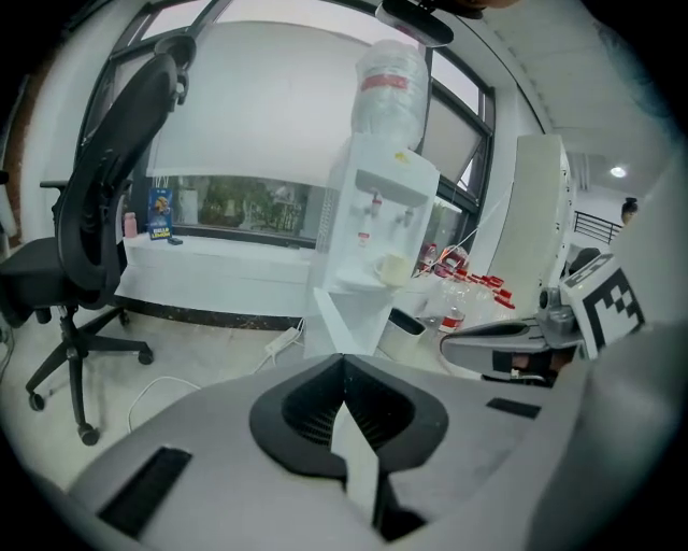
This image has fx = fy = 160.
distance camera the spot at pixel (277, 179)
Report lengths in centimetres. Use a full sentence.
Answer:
The spot at pixel (277, 179) is at a depth of 86.0 cm.
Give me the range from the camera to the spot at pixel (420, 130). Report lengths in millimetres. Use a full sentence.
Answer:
Along the camera's viewing axis, the spot at pixel (420, 130) is 410 mm out.
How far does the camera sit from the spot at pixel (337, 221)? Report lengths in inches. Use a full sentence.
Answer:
From the viewpoint of this photo, the spot at pixel (337, 221) is 15.9 in away.
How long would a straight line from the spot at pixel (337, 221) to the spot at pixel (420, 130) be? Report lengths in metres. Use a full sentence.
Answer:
In the real scene, the spot at pixel (337, 221) and the spot at pixel (420, 130) are separated by 0.445 m, point to point.
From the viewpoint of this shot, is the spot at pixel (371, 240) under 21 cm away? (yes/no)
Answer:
No.
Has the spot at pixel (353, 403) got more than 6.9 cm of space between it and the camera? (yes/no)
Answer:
Yes.
